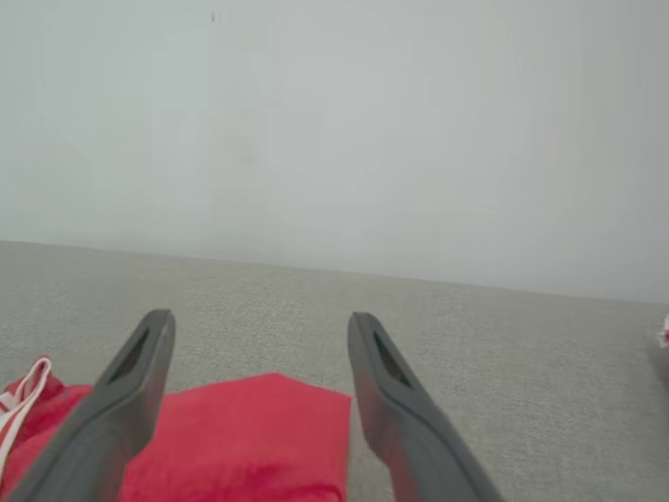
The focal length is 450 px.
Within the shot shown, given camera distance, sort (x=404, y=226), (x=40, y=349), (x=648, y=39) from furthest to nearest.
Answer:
(x=404, y=226), (x=648, y=39), (x=40, y=349)

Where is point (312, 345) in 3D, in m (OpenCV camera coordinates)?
(-0.017, 0.073, 0.340)

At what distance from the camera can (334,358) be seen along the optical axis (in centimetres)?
32.5

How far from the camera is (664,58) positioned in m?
0.497

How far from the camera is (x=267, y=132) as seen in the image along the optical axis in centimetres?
60.2

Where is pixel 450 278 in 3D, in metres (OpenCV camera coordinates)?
(0.155, 0.038, 0.632)

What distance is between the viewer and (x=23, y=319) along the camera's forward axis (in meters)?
0.371

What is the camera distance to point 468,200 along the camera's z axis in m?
0.588

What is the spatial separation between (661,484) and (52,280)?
0.531 meters

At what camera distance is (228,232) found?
26.41 inches

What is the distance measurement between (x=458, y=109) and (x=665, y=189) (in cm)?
24.1

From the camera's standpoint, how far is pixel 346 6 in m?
0.531

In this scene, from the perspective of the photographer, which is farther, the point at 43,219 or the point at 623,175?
the point at 43,219

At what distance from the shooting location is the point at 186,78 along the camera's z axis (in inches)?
23.43

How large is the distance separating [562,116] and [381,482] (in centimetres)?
45.9

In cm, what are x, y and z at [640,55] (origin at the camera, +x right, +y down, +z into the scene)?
(30.3, -19.4, 50.0)

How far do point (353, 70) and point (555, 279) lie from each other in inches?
14.26

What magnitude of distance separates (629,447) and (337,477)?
0.584 feet

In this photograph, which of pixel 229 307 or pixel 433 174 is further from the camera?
pixel 433 174

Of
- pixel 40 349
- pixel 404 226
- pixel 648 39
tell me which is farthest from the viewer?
pixel 404 226

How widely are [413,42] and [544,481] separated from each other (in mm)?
459

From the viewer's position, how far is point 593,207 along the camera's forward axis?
22.21 inches
